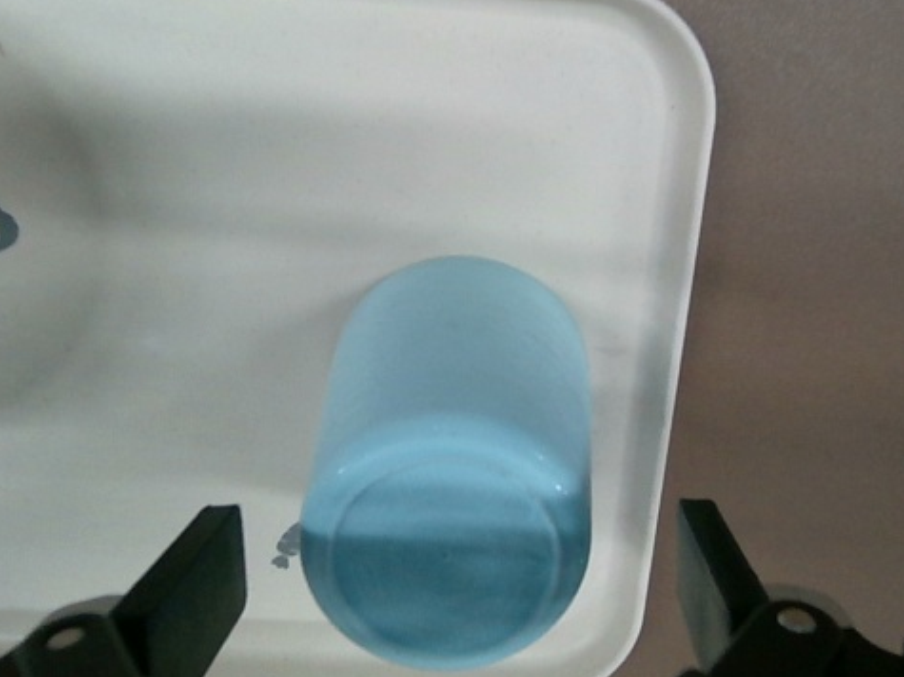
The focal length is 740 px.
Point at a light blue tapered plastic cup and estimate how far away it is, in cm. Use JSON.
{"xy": [452, 487], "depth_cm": 12.9}
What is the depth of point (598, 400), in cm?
21.8
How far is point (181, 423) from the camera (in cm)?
21.5
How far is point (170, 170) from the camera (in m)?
0.198
